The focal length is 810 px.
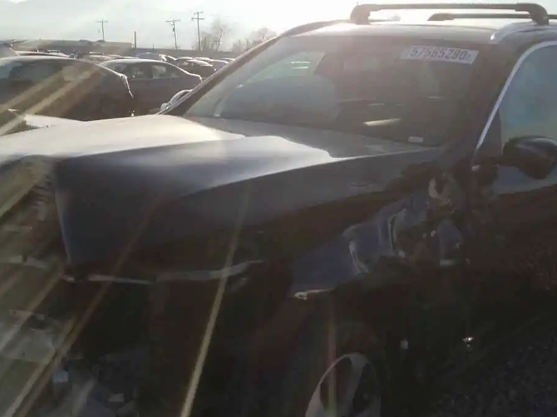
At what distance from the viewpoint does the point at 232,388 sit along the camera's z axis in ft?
7.94

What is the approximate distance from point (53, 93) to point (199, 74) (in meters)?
13.8

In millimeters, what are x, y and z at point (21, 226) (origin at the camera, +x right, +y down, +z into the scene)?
(-806, 57, 2540)

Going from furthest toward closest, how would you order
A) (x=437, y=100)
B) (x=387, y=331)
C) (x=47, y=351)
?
(x=437, y=100) > (x=387, y=331) > (x=47, y=351)

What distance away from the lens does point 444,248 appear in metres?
3.15

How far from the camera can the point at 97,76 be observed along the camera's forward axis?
13645 mm

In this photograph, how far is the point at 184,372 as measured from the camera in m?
2.37

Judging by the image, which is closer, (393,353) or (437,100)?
(393,353)

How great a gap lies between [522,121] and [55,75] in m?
10.8

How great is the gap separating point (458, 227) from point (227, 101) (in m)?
1.51

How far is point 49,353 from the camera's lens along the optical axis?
2365 millimetres

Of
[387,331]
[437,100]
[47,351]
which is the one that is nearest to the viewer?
[47,351]

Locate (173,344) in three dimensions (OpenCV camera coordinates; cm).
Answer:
(-31, 40, 237)

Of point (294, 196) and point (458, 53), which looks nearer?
point (294, 196)

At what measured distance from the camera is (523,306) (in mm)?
3792

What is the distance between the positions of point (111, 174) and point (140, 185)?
4.6 inches

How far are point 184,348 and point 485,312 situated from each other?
1.62 metres

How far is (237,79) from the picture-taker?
4.41 m

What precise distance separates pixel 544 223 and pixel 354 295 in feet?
4.78

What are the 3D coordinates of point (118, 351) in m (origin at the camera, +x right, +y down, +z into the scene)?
(-0.47, 0.42, 2.36)

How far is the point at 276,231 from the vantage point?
101 inches

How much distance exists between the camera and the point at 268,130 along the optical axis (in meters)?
3.55
